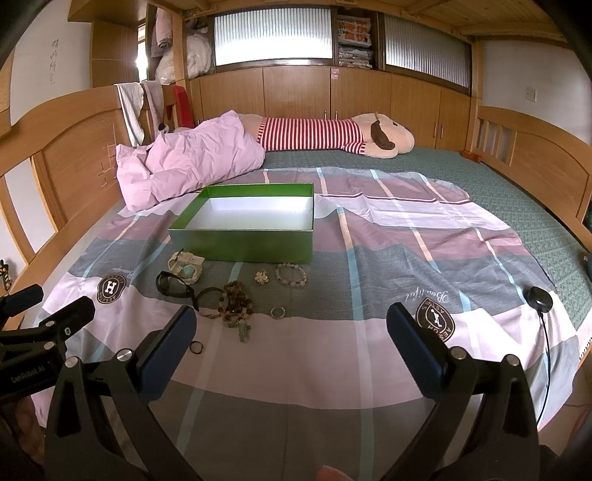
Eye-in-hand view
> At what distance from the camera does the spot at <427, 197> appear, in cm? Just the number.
62.3
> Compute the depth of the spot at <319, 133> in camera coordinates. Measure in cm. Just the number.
103.1
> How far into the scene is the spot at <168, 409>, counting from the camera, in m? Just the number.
0.192
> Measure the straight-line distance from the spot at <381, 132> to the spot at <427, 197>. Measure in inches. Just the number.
19.7
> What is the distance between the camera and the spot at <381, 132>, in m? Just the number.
0.945
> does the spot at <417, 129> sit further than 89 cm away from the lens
Yep
